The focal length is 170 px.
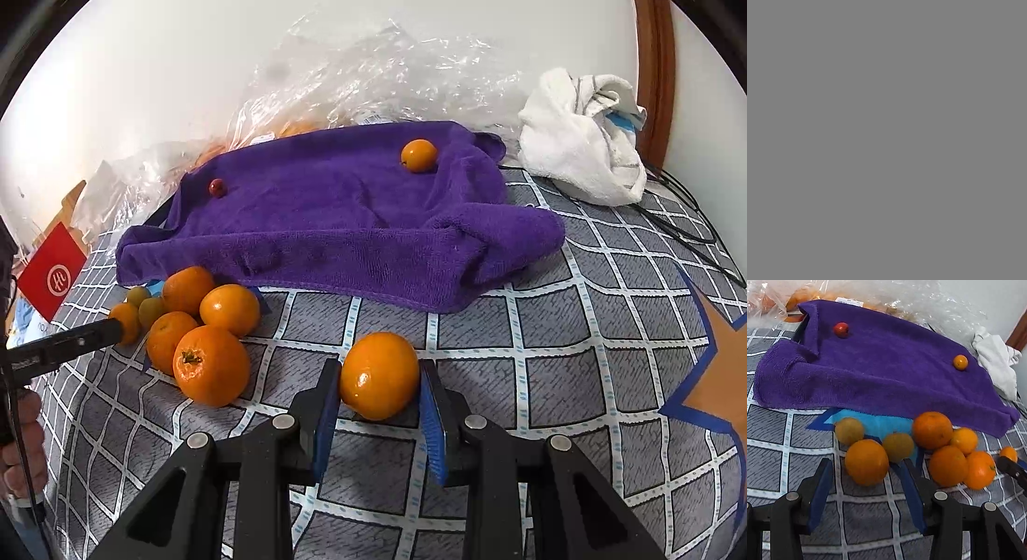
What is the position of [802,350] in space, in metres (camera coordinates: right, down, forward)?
(-0.082, -0.069, 0.148)

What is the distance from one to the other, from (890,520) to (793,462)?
3.39 inches

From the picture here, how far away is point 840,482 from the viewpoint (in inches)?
4.73

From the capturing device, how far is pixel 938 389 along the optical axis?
24.6 centimetres

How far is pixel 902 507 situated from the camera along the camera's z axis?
12.7 centimetres

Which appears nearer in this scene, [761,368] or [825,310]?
[761,368]

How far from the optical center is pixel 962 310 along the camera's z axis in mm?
367

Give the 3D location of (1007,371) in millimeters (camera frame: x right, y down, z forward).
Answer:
(293, -112, 331)

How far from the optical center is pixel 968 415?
207 mm

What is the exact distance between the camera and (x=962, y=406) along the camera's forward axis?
19.2cm

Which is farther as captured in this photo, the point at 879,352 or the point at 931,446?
the point at 879,352

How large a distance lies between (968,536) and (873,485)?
0.357ft

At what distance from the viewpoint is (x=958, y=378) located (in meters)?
0.300

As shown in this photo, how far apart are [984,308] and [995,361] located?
0.251m

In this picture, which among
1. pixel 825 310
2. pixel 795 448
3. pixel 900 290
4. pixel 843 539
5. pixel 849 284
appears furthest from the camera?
pixel 900 290

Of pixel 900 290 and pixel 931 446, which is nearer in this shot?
pixel 931 446

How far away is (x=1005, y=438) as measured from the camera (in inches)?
10.31

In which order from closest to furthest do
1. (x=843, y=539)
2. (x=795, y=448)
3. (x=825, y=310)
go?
(x=843, y=539)
(x=795, y=448)
(x=825, y=310)

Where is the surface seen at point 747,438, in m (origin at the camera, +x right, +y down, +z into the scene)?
(-0.109, 0.015, 0.104)

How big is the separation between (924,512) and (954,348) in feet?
1.185

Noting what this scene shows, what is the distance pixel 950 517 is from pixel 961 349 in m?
0.372

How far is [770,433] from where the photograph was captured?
0.117 meters

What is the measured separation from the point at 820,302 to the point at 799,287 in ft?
0.429
